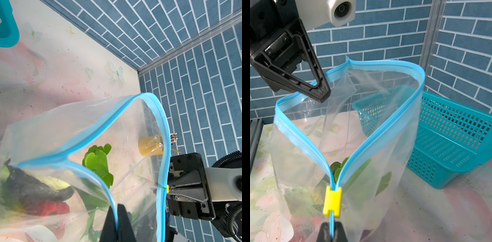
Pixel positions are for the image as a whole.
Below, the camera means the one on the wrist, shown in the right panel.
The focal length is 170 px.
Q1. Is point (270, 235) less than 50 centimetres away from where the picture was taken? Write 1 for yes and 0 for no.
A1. 1

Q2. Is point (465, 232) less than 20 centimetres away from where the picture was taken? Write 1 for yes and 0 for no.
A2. 0

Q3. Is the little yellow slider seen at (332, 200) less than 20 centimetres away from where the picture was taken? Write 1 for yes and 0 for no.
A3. 1

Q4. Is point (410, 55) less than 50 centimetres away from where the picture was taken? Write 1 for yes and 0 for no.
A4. 0

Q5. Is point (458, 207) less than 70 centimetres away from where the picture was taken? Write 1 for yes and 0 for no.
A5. 1

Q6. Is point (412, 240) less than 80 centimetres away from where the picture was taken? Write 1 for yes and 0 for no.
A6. 1

